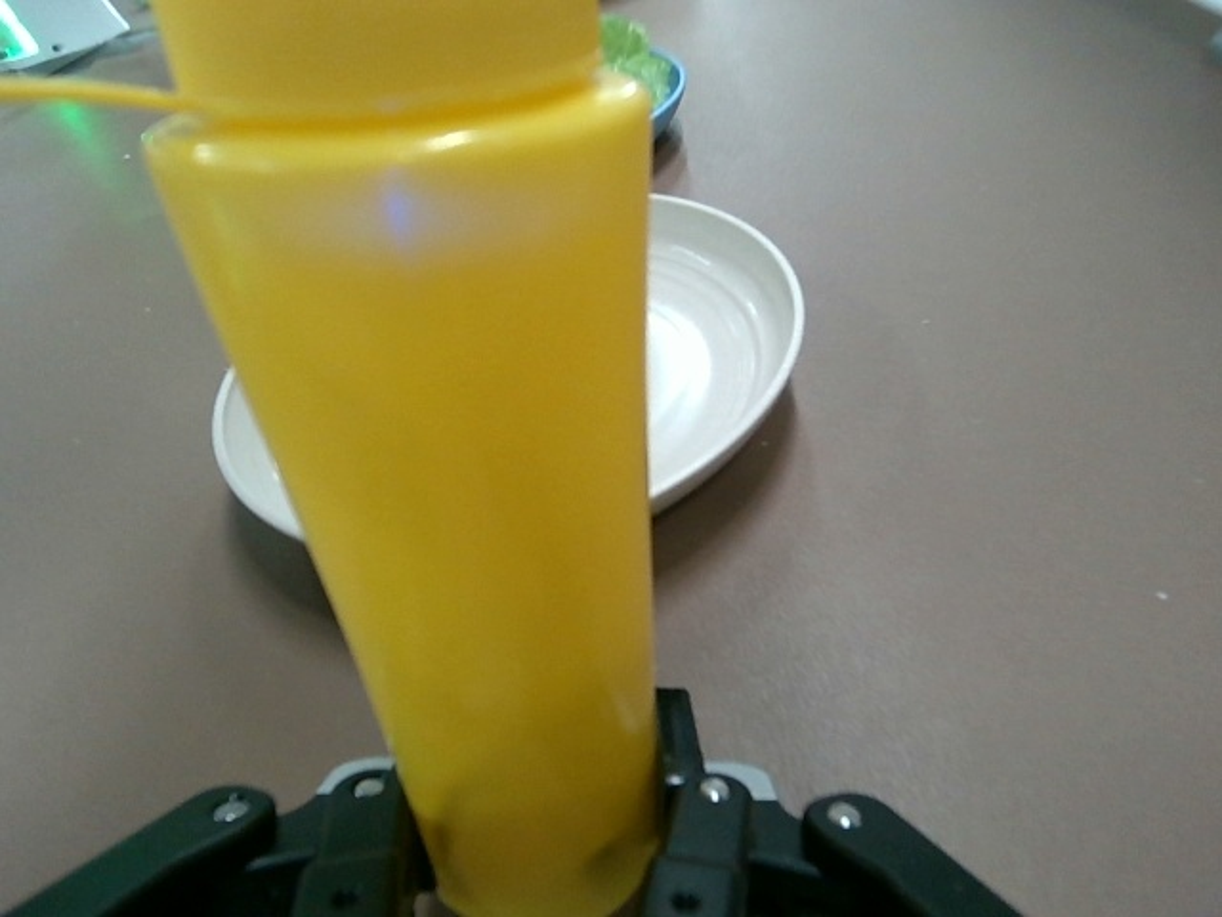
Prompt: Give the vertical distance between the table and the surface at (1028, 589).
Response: 0.0 centimetres.

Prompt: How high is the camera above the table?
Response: 16.2 centimetres.

